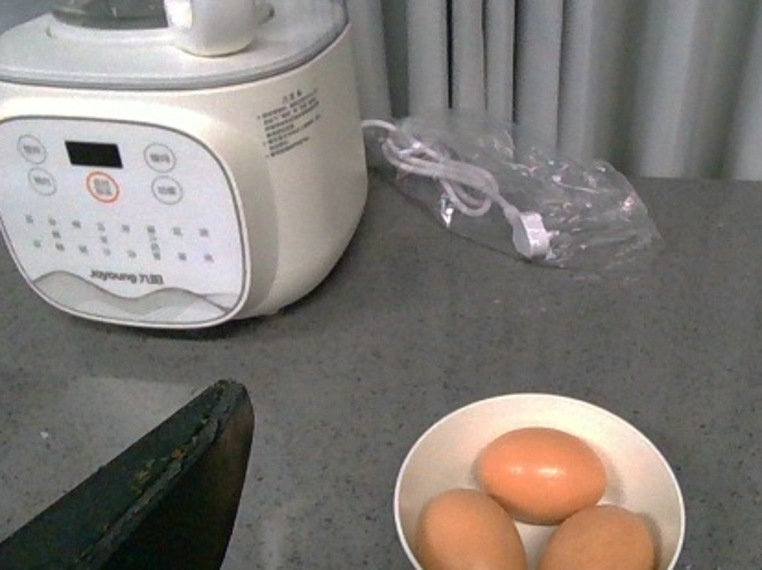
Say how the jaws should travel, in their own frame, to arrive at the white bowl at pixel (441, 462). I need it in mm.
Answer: 25 mm left, 184 mm down and 162 mm forward to get there.
